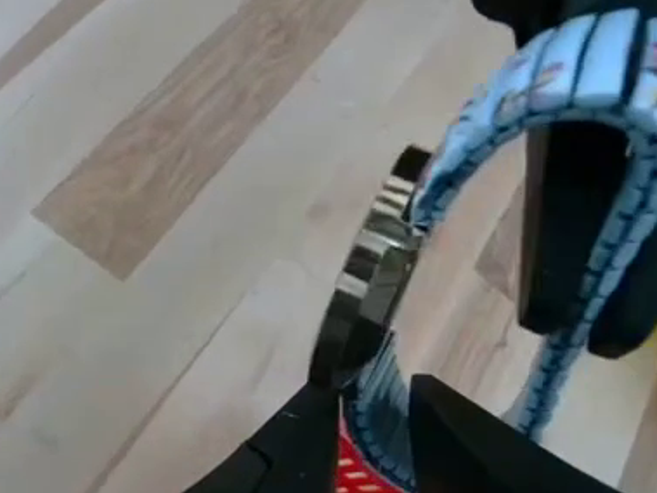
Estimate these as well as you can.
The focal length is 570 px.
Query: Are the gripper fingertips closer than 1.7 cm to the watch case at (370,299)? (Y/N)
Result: N.
